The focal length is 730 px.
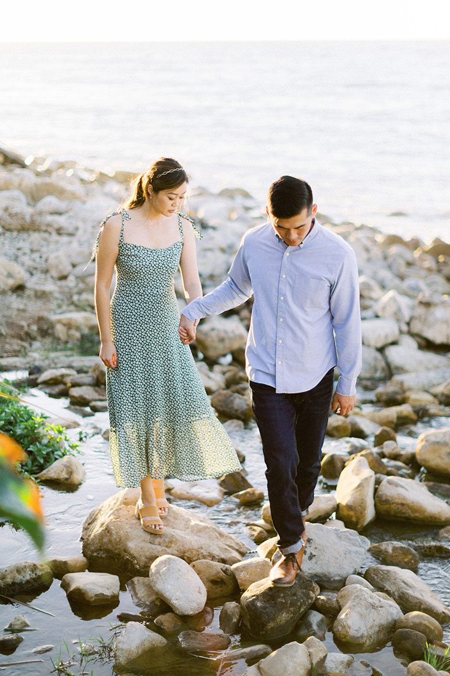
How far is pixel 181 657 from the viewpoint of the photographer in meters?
3.24

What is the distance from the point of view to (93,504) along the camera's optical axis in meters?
4.69

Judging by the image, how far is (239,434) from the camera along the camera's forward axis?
6098 mm

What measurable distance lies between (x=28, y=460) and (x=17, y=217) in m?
7.46

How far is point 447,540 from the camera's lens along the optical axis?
14.5 ft

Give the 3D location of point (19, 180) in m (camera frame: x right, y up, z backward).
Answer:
(-4.07, 3.13, -14.42)

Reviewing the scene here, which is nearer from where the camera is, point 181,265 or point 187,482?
point 181,265

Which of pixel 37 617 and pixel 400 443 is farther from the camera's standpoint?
pixel 400 443

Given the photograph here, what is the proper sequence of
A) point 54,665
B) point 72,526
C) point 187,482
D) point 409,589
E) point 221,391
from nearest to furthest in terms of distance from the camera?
point 54,665
point 409,589
point 72,526
point 187,482
point 221,391

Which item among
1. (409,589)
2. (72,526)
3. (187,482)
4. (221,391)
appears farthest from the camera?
(221,391)

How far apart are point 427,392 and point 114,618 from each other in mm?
4297

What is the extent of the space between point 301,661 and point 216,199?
14.7 m

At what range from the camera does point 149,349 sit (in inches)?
152

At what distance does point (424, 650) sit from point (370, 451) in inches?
85.4

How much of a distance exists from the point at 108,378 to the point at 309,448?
3.73 feet

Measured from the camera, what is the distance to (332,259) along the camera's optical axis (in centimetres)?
322

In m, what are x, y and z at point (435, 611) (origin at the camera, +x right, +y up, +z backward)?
(1.03, -1.34, -3.57)

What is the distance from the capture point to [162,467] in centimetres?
401

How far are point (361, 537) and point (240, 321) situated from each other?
4.24 metres

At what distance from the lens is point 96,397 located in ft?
21.3

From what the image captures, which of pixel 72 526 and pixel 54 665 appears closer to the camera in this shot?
pixel 54 665

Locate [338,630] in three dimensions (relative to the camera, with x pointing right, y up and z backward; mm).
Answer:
(530, -1364, -3406)

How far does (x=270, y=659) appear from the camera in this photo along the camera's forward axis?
3106mm
